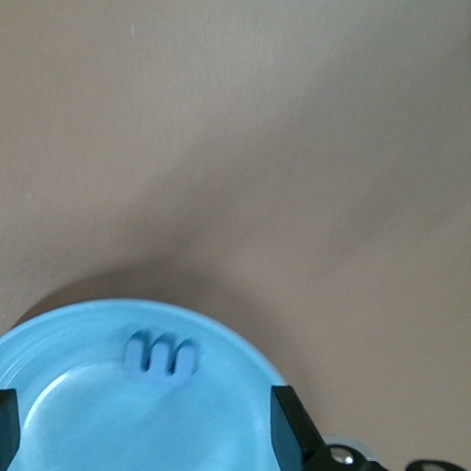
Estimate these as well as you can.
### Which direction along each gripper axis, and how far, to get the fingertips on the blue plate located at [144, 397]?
Left 0.004 m, down 0.038 m and forward 0.073 m.

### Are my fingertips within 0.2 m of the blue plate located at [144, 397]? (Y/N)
Y.

